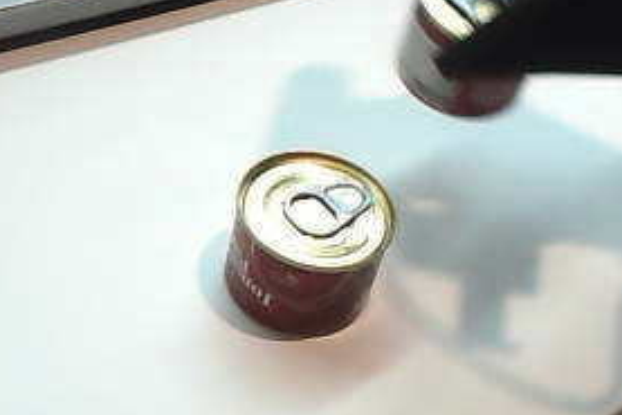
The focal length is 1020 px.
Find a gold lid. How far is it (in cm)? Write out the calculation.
Location: (317, 211)
Edge pixels: (245, 176), (386, 246)
Size in pixels = √((386 − 245)² + (246 − 176)²) = 157 px
Physical size ≈ 5.3 cm
Depth = focal length × physical size / size in pixels = 1020 × 5.3 / 157 = 34.4 cm
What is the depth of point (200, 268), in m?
0.359
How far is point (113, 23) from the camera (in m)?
0.450
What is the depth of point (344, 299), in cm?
34.2
